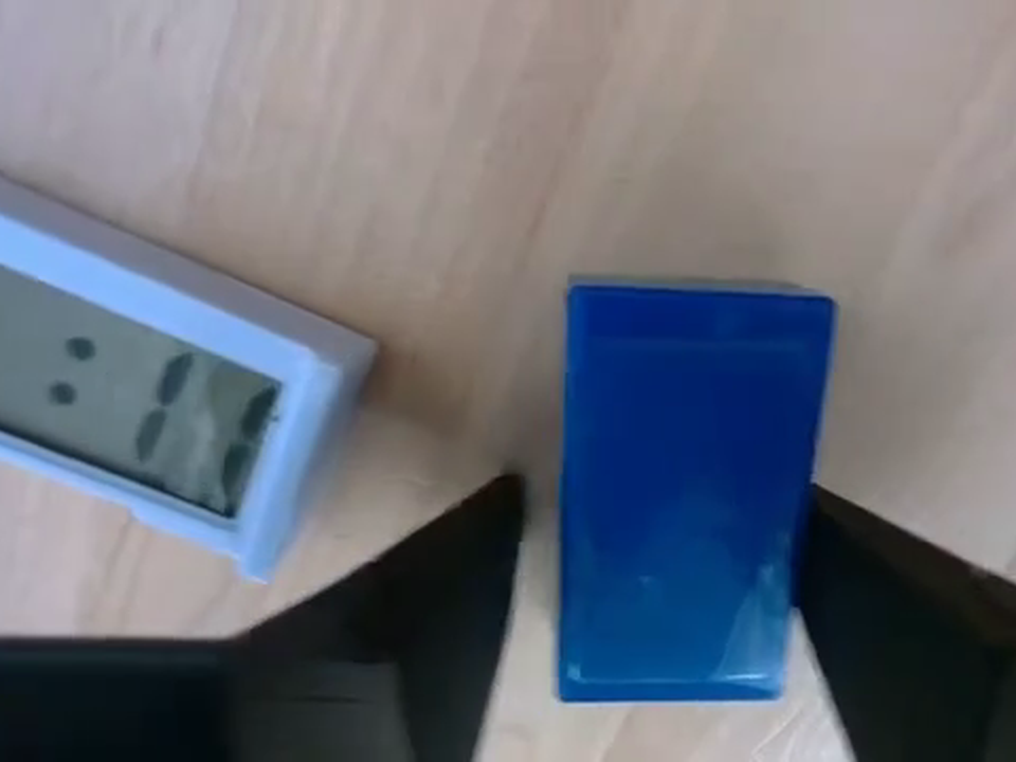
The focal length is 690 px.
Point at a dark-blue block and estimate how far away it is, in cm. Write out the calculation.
Location: (691, 487)
Endpoints: (686, 702), (701, 283)
Span in pixels = √((701 − 686)² + (702 − 283)²) = 419 px
Real span ≈ 5.3 cm
Depth = focal length × real span ÷ span in pixels = 690 × 5.3 ÷ 419 = 8.7 cm
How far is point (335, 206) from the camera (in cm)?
8.9
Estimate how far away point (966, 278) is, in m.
0.094
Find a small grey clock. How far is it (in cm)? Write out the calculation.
Location: (104, 363)
Endpoints: (42, 473), (145, 241)
Span in pixels = √((145 − 42)² + (473 − 241)²) = 254 px
Real span ≈ 3.2 cm
Depth = focal length × real span ÷ span in pixels = 690 × 3.2 ÷ 254 = 8.7 cm
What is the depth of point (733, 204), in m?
0.091
